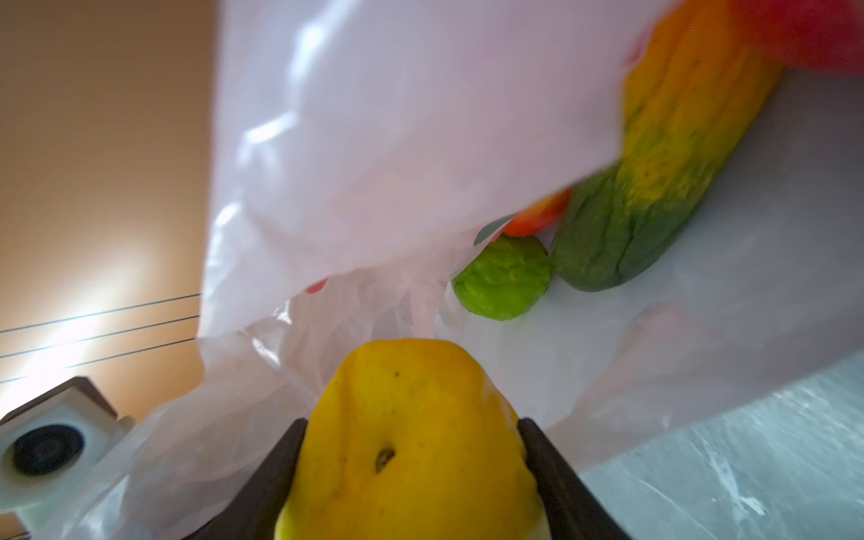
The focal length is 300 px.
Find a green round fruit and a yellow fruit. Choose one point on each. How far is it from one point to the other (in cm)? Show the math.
Green round fruit: pixel (502, 284), depth ≈ 20.1 cm
Yellow fruit: pixel (412, 467), depth ≈ 6.8 cm
Difference in the image plane ≈ 6.3 cm
Depth difference = 20.1 − 6.8 = 13.3 cm
Distance = √(difference in the image plane² + depth difference²) = √(6.3² + 13.3²) = 14.7 cm
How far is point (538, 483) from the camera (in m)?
0.077
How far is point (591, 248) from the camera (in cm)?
14.7
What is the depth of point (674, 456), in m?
0.162
